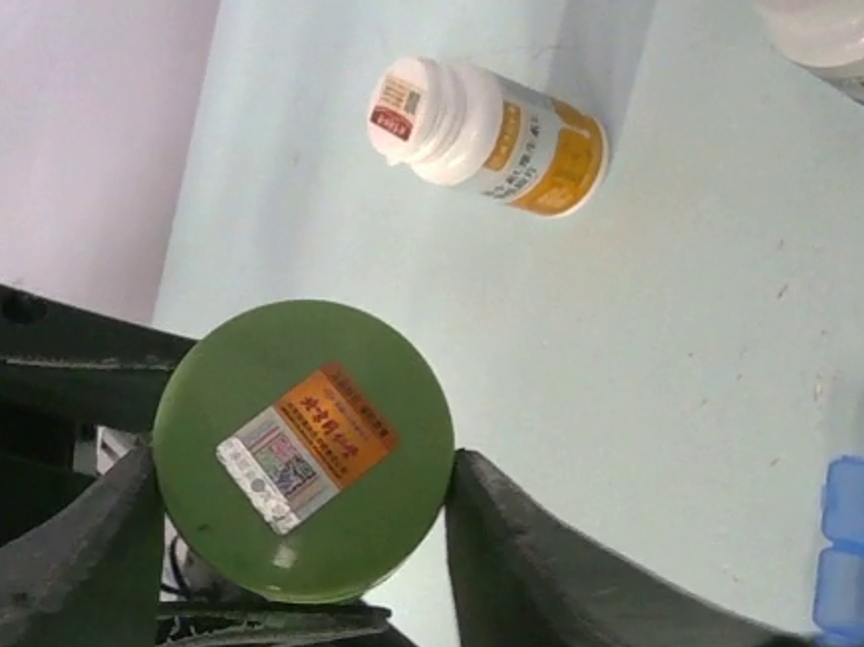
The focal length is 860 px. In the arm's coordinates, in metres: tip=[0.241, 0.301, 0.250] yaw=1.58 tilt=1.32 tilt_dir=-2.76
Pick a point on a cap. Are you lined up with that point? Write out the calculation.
Cap: pixel (302, 439)
Where the gripper would land if lowered straight down: (855, 520)
Error right in the picture ≈ 0.019 m, after correcting for the viewing angle (in raw pixels, the point is left of the landing spot)
Error up in the picture ≈ 0.001 m
Picture right, in the arm's axes = (cos(yaw), sin(yaw)) = (cos(1.58), sin(1.58)) = (-0.009, 1.000)
Picture up, in the arm's axes = (-sin(yaw), cos(yaw)) = (-1.000, -0.009)
Move = error right × picture right + error up × picture up = 0.019 × (-0.009, 1.000) + 0.001 × (-1.000, -0.009) = (-0.001, 0.019) m
Target = tip + move = (0.241, 0.301) + (-0.001, 0.019) = (0.240, 0.320) m
Length of the move = √((-0.001)² + 0.019²) = 0.019 m
Lined up (within 0.02 m)? 0.019 < 0.02, so yes
